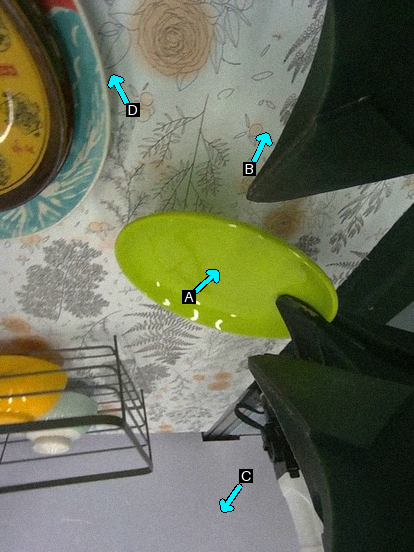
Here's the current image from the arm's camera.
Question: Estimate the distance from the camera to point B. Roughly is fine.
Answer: 237 mm.

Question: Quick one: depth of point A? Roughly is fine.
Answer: 247 mm.

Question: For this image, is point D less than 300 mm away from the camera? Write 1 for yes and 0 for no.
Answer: 1

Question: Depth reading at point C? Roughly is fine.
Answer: 716 mm.

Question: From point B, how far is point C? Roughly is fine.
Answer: 766 mm.

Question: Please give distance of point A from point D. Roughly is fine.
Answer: 139 mm.

